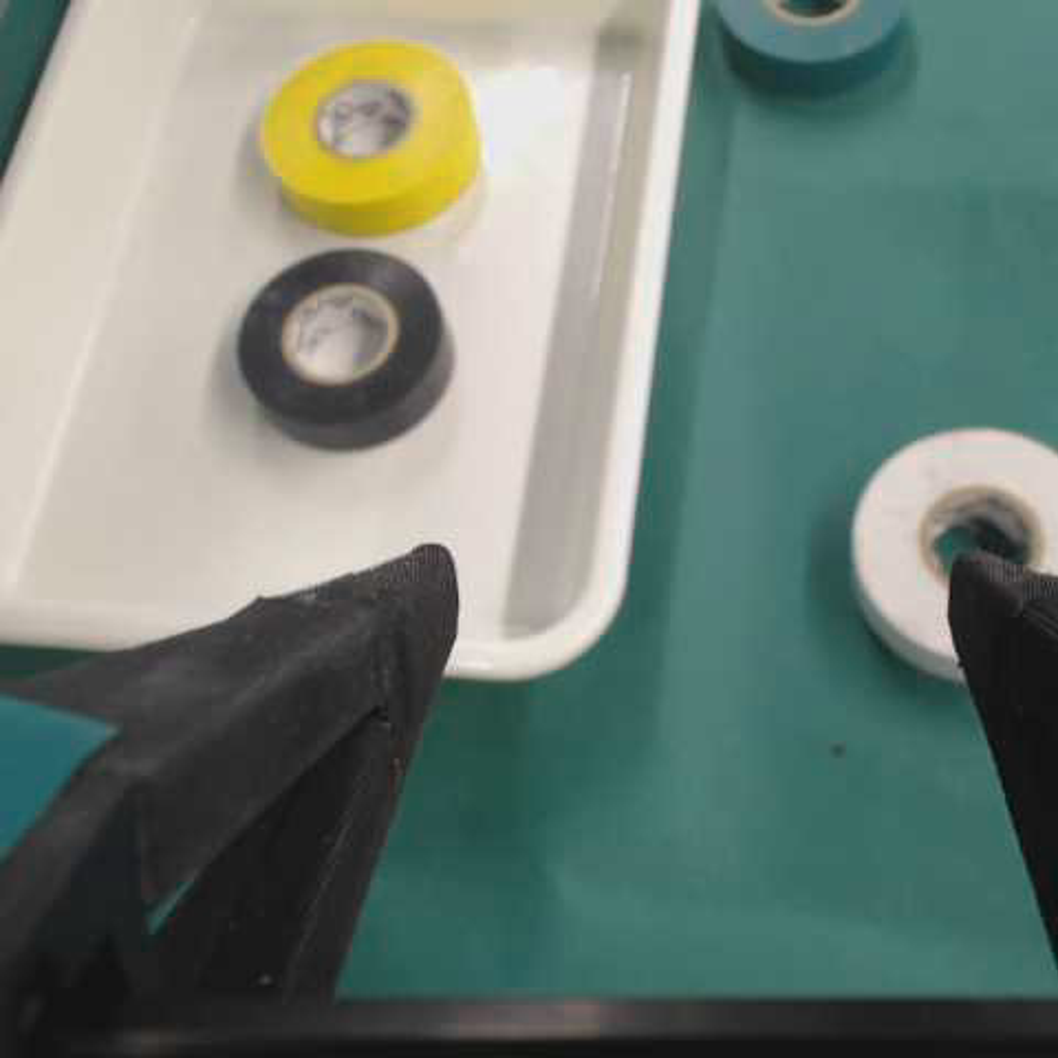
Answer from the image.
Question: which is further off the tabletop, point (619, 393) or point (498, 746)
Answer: point (619, 393)

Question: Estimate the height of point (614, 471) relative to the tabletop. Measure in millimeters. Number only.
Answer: 42

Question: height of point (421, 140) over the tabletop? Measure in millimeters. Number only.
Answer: 23

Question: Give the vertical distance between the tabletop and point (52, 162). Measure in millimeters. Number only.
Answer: 38

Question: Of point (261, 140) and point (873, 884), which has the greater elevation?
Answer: point (261, 140)

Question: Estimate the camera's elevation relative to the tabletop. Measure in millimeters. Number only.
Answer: 410

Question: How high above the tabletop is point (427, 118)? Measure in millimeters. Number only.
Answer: 23

